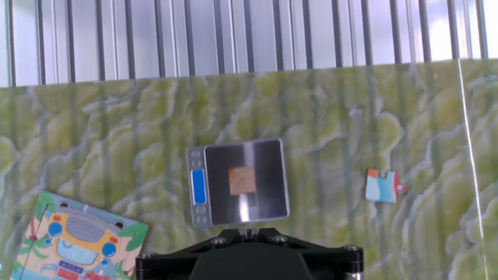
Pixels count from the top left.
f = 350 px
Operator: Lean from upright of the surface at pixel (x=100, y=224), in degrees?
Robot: 88 deg
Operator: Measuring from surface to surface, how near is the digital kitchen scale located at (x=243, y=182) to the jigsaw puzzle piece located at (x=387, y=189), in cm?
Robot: 10.7 centimetres
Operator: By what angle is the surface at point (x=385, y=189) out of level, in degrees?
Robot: 1 deg
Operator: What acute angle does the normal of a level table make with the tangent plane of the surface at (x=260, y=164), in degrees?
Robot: 89 deg
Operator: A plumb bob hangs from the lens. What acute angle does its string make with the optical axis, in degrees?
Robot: 3 deg
